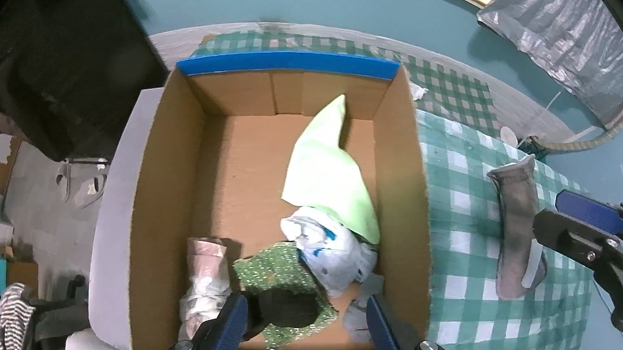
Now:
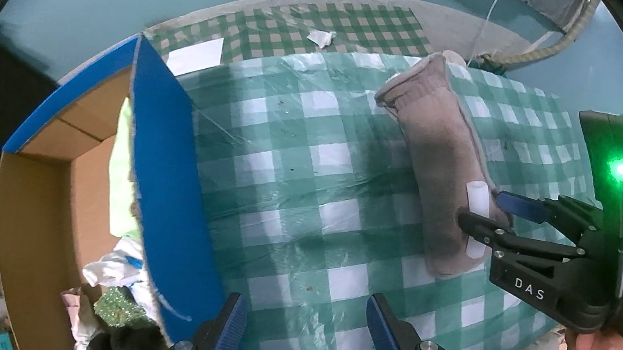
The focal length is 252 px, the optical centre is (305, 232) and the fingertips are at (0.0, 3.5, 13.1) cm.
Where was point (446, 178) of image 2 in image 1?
[522, 234]
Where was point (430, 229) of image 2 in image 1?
[505, 263]
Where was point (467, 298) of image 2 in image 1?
[512, 318]
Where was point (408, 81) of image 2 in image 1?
[517, 169]
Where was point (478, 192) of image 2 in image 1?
[537, 247]
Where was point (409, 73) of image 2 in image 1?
[519, 165]
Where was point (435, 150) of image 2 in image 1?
[520, 217]
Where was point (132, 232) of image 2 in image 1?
[324, 207]
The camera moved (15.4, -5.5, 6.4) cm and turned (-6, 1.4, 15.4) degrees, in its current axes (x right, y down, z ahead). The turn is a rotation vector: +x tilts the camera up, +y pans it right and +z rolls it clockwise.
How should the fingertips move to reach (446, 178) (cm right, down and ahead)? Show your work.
In image 1: (522, 234)
Lens distortion: too large to triangulate
Depth ≈ 17.2 cm
Right of the camera ≈ 11.1 cm
Down from the camera ≈ -4.2 cm
From the fingertips = (right, down, depth) - fingertips = (11.1, -4.2, 17.2) - (0.0, 3.5, 13.1) = (11.1, -7.7, 4.1) cm
Between the fingers? no
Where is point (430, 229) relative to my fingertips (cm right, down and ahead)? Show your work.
In image 1: (505, 263)
Lens distortion: too large to triangulate
Depth ≈ 19.5 cm
Right of the camera ≈ 10.6 cm
Down from the camera ≈ -0.3 cm
From the fingertips = (right, down, depth) - fingertips = (10.6, -0.3, 19.5) - (0.0, 3.5, 13.1) = (10.6, -3.8, 6.4) cm
Between the fingers? no
